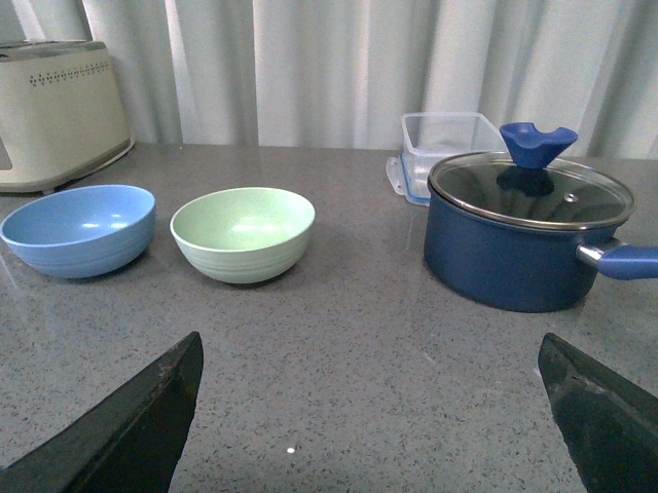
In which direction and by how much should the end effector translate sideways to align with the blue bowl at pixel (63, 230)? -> left by 291mm
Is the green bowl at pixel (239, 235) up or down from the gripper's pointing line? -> down
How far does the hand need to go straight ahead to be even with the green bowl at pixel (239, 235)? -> 316mm
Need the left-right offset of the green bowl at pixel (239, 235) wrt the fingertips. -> left by 107mm
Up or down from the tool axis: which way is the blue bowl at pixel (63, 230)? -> down
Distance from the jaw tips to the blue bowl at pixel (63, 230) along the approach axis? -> 307mm
